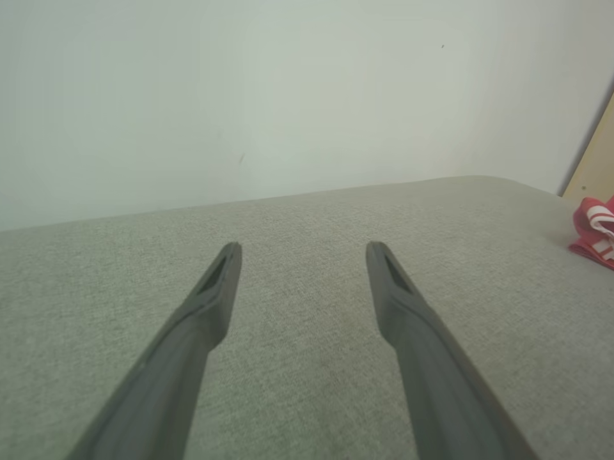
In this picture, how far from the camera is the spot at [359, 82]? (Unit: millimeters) Somewhere near 533 millimeters.
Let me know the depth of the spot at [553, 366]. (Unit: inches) Looks like 6.0 inches.
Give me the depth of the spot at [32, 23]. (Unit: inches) The camera is 11.7 inches from the spot at [32, 23].
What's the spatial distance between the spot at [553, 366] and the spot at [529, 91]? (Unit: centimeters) I'd say 87.8 centimeters.
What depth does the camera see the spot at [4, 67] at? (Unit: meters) 0.296 meters or so.
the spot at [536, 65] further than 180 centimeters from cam no
